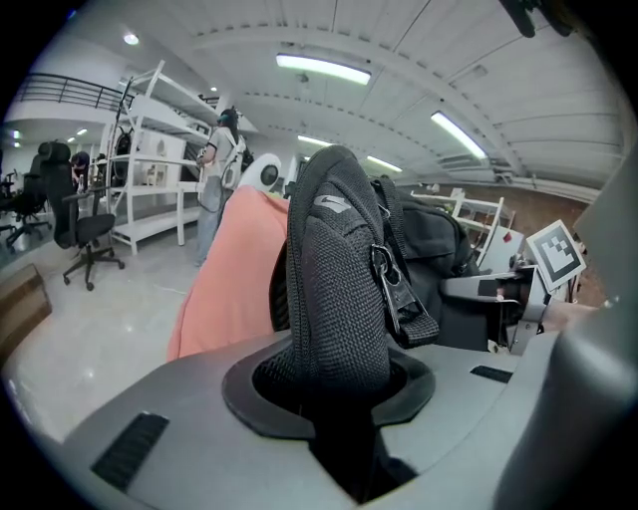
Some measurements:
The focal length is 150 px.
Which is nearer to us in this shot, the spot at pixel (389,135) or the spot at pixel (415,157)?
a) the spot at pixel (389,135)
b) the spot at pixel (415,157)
a)
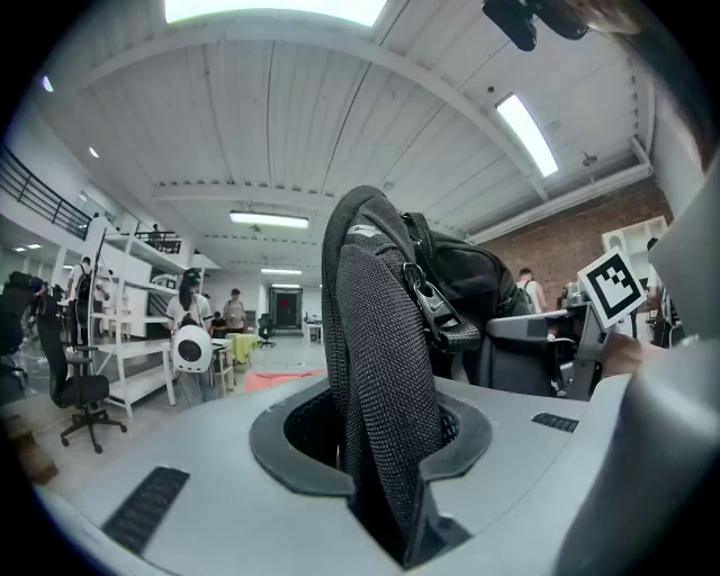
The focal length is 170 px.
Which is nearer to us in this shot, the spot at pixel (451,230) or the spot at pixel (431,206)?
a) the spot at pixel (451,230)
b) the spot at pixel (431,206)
b)
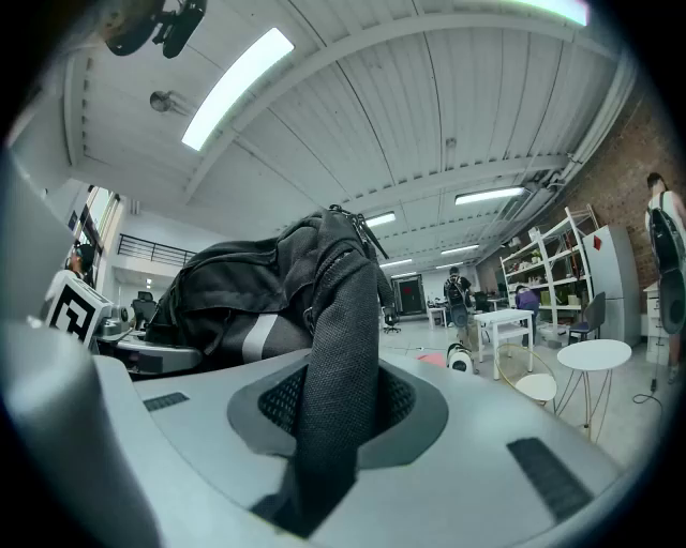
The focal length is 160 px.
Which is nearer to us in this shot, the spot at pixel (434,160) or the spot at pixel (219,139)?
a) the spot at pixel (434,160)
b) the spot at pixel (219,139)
b)
